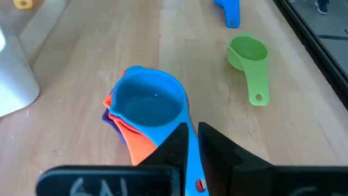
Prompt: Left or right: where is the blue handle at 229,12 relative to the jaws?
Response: right

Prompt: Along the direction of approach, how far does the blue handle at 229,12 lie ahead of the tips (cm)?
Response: 31.9 cm

